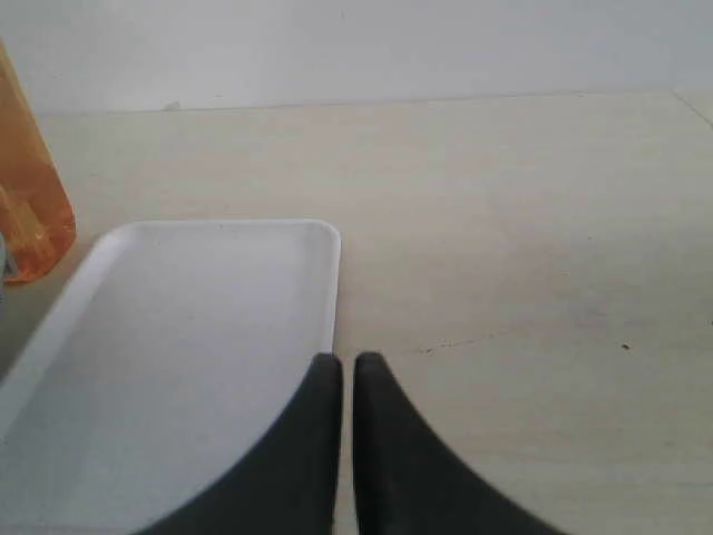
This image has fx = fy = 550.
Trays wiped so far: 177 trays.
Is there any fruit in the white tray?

No, there is no fruit in the white tray.

The spot at pixel (28, 190) and the spot at (140, 22): how much farther off is the second one?

~19.0 centimetres

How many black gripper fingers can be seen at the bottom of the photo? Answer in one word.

Two

Does the spot at (248, 100) or the spot at (232, 430) sit farther from the camera?

The spot at (248, 100)

Taking depth into account, what's the distance between the spot at pixel (28, 190) and the white tray at pixel (191, 336)?

~17.0 centimetres

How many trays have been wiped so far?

So far, 177 trays have been wiped.

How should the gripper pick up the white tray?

Grip the tray firmly by its raised rim and lift it slowly, keeping it level.

Which one is closer up, the spot at (602, 419) or the white tray at pixel (191, 336)?

The spot at (602, 419)

